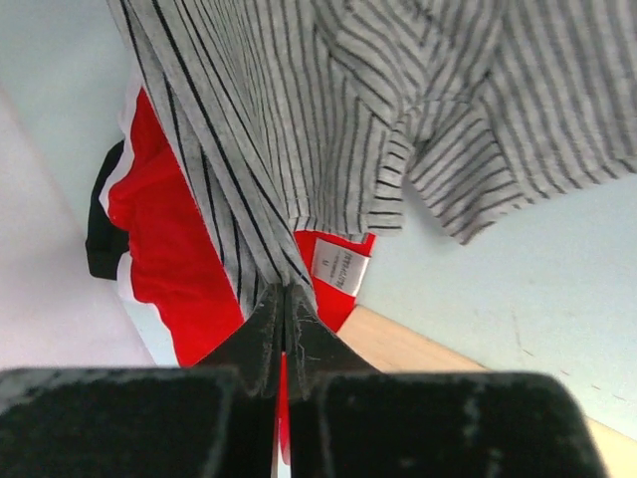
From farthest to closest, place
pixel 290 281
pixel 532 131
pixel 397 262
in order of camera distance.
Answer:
pixel 397 262 → pixel 532 131 → pixel 290 281

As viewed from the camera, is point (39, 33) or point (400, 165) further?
point (39, 33)

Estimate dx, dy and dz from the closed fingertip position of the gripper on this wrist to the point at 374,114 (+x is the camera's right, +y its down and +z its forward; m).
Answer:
(0.037, -0.078, 0.055)

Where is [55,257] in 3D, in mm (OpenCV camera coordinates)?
(-257, 18, 401)

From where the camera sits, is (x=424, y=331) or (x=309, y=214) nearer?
(x=309, y=214)

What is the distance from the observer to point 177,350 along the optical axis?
0.356 metres

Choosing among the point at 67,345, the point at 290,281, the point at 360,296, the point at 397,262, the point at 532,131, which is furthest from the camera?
the point at 67,345

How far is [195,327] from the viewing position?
0.334m

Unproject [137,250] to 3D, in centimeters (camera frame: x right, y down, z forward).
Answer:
(-13.7, 0.9, 31.5)

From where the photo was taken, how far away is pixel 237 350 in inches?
3.39

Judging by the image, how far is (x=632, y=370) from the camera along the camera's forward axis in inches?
8.60

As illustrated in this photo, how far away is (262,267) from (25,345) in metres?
0.344

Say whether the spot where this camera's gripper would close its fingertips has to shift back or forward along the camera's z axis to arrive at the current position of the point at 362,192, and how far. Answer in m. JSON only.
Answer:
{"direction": "forward", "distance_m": 0.070}

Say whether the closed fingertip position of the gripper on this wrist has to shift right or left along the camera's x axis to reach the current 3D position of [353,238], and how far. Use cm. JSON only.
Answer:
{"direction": "right", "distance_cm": 3.1}

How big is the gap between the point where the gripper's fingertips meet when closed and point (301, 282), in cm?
0.6

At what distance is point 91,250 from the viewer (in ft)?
1.238

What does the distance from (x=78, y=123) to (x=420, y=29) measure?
288 mm

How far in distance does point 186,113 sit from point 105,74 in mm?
207

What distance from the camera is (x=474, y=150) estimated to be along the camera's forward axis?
201mm

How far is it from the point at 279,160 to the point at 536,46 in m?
0.121

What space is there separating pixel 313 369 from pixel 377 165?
0.150 metres

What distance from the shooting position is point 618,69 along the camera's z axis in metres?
0.166

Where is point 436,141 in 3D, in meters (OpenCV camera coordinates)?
(0.056, -0.046, 0.208)

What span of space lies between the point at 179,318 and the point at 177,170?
0.442 ft

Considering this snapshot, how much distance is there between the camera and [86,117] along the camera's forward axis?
332 millimetres

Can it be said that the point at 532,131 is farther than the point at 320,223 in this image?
No

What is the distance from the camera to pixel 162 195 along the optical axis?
27.2 cm
